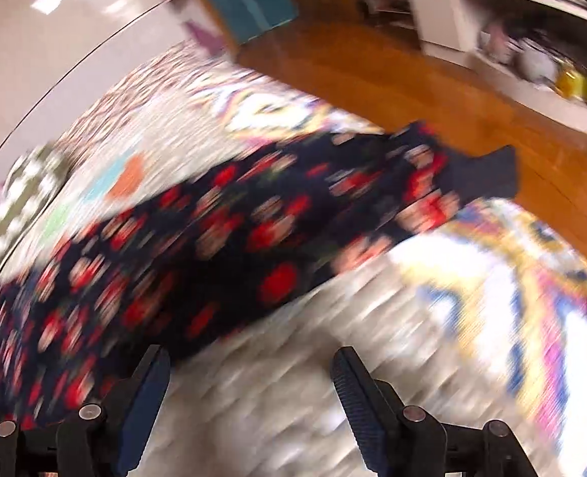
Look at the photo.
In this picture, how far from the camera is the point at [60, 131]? Looks like 1.546 metres.
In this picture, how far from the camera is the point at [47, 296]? Looks like 0.201 metres.
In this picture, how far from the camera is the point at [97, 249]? Looks like 0.224 metres.
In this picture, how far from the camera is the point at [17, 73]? Looks like 1.148 metres.
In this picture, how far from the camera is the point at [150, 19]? Looks like 1.469 metres.
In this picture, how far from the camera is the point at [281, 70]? Looks like 1.751 metres.
